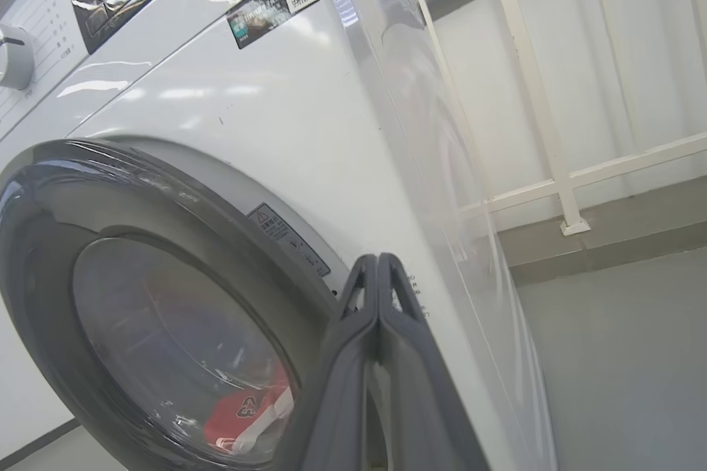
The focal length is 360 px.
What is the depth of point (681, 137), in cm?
84.9
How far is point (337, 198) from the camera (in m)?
0.247
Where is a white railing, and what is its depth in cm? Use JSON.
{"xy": [537, 90], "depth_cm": 87.3}
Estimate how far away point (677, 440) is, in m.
0.497
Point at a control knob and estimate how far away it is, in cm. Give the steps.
Pixel: (6, 56)
Edge pixels: (0, 86), (12, 26)
Size in pixels = √((12 - 0)² + (86 - 26)²) = 61 px
Real size ≈ 5.3 cm
Depth = focal length × real size / size in pixels = 360 × 5.3 / 61 = 31.3 cm
